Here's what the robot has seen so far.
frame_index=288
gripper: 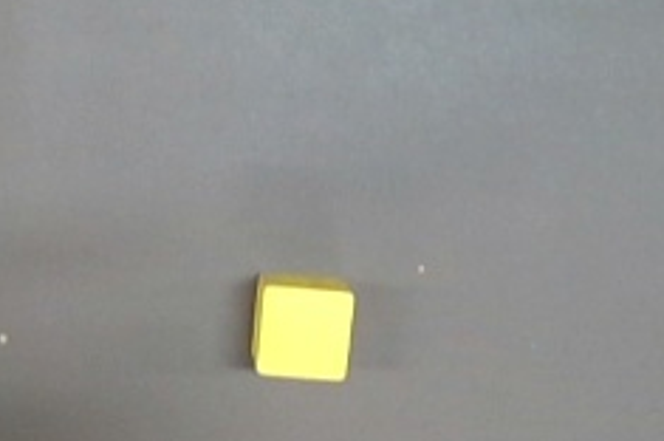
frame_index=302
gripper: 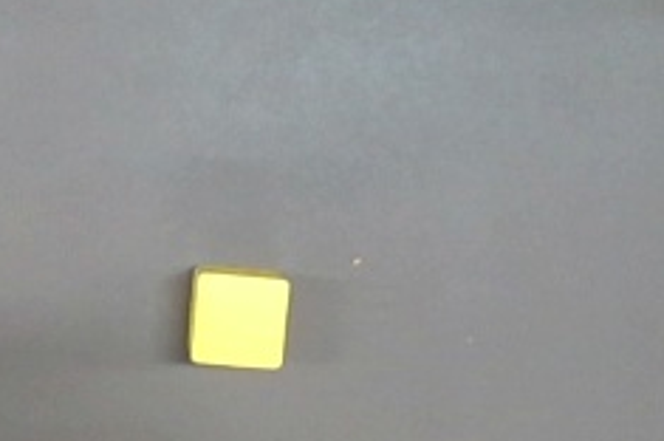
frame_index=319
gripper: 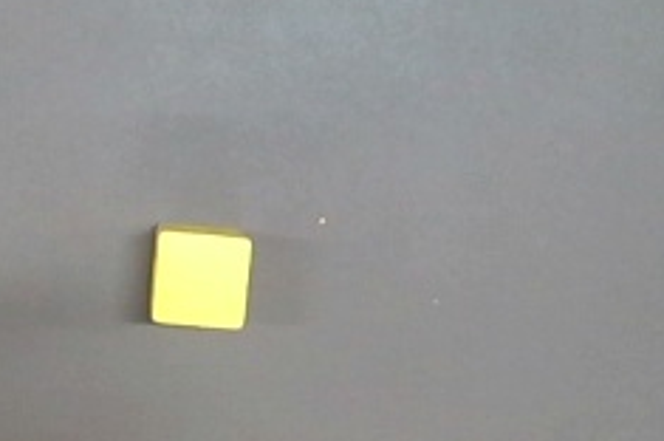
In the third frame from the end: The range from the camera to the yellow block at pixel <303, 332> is 601 mm.
